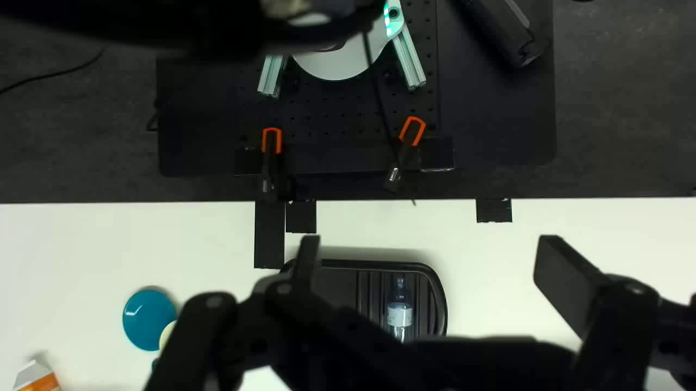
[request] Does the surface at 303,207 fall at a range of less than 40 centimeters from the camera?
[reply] No.
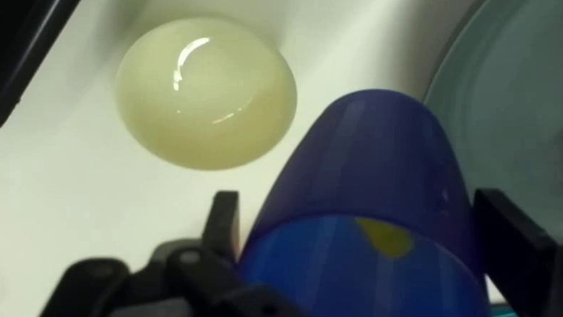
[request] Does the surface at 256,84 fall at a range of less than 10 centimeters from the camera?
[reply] No.
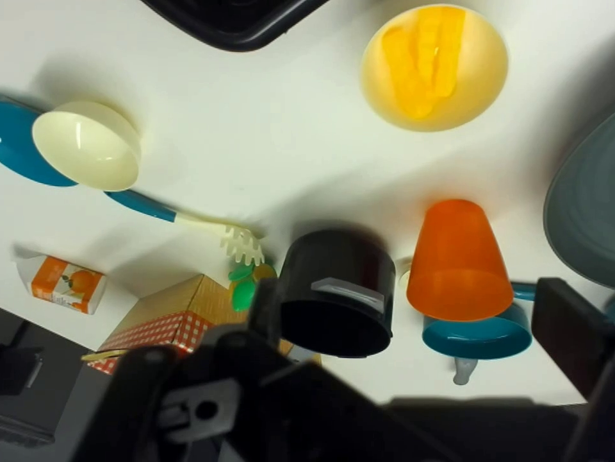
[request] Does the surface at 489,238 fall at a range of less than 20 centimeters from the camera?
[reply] No.
